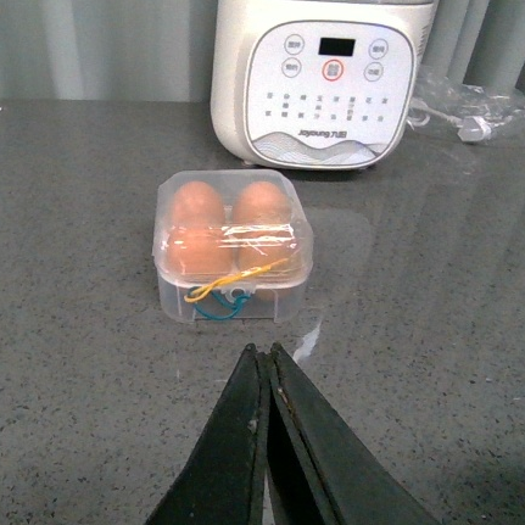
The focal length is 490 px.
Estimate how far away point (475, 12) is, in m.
0.653
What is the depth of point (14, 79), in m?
0.690
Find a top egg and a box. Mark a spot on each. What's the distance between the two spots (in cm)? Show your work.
Top egg: pixel (197, 204), depth ≈ 32.9 cm
Box: pixel (233, 234), depth ≈ 30.1 cm
Difference across the image ≈ 3.2 cm
Depth difference = 32.9 - 30.1 = 2.8 cm
Distance = √(difference across the image² + depth difference²) = √(3.2² + 2.8²) = 4.3 cm
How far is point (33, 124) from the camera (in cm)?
61.6
